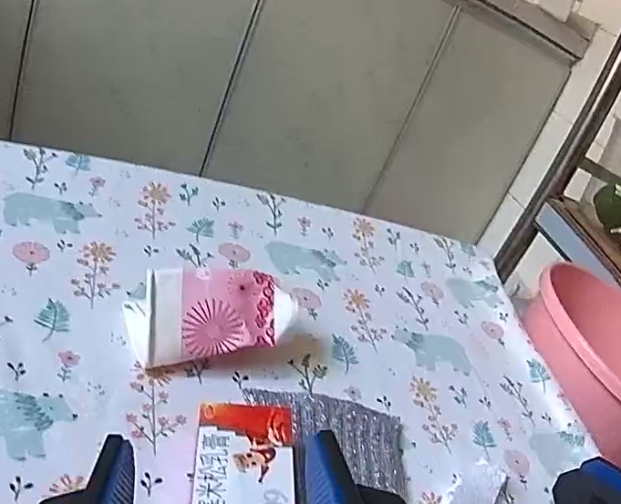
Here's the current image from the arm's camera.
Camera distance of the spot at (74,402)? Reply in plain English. It's roughly 23.3 centimeters from the lens.
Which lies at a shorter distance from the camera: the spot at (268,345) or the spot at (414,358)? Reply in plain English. The spot at (268,345), it seems.
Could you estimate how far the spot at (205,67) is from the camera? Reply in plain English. That's 101.7 centimeters.
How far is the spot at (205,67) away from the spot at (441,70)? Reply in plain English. The distance is about 50.4 centimeters.
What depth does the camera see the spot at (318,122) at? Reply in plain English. 115.7 centimeters or so.
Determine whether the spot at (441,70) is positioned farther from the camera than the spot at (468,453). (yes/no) Yes
